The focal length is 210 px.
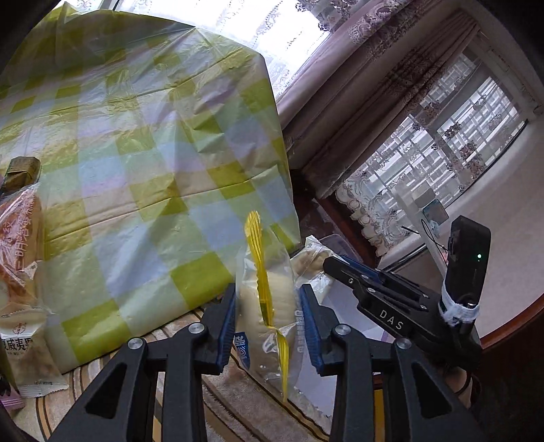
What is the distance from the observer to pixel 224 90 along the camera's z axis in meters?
0.289

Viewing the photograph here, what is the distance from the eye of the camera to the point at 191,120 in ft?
0.948

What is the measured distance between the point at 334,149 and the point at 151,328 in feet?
5.293

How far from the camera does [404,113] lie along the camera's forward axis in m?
1.014

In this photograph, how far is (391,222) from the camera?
146.1 cm

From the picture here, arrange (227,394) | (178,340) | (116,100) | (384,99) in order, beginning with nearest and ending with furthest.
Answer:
(178,340)
(227,394)
(116,100)
(384,99)

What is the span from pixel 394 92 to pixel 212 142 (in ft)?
4.718

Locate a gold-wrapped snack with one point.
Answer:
(22,170)

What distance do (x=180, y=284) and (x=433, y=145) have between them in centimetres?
180.2

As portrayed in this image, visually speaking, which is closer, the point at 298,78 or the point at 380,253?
the point at 298,78

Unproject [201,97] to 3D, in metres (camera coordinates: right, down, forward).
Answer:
(-0.116, -0.239, 0.292)

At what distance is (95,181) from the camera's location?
0.164 meters

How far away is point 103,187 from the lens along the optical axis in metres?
0.169

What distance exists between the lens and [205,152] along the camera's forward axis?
0.927 ft

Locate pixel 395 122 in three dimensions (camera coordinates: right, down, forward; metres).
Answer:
(0.869, -0.772, 1.086)

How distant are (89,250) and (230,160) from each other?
0.226 m

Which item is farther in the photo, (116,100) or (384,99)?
(384,99)

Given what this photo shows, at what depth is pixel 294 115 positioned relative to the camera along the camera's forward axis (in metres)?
0.911

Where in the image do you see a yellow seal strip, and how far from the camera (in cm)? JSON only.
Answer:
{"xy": [264, 296], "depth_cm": 9.8}

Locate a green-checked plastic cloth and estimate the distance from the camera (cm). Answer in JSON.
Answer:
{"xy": [153, 153], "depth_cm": 22.8}
